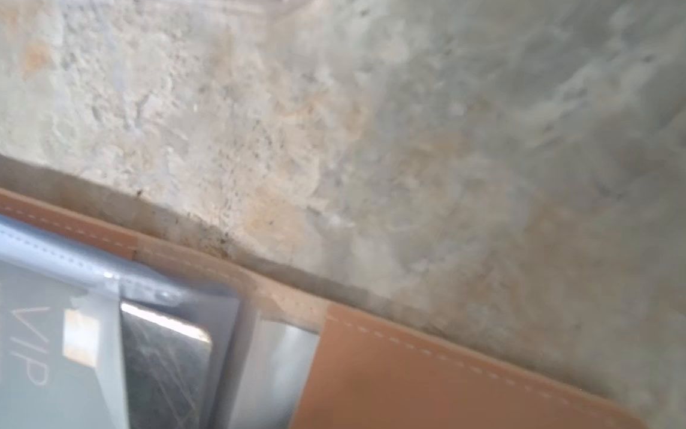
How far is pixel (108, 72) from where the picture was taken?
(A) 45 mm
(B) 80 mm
(B)
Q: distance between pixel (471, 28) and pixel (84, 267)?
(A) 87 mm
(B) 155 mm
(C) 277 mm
(A)
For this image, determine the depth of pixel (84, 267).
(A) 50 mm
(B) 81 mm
(B)
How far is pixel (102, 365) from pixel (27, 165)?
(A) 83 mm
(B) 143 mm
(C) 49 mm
(C)
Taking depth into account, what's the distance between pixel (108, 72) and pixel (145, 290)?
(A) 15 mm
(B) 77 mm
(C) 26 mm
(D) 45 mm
(D)
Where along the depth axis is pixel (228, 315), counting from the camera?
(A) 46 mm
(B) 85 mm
(B)
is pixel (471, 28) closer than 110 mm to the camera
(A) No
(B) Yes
(B)
